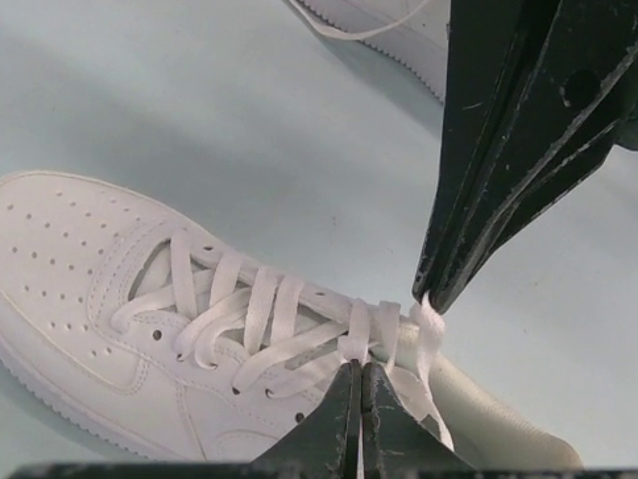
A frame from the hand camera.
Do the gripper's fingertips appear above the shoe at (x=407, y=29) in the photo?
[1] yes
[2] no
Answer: [2]
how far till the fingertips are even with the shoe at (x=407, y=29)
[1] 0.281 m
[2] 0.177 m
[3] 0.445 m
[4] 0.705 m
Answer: [1]
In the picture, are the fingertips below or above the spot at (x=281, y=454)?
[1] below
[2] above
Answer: [2]
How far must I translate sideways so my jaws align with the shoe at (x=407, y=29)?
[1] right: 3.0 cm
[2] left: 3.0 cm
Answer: [1]
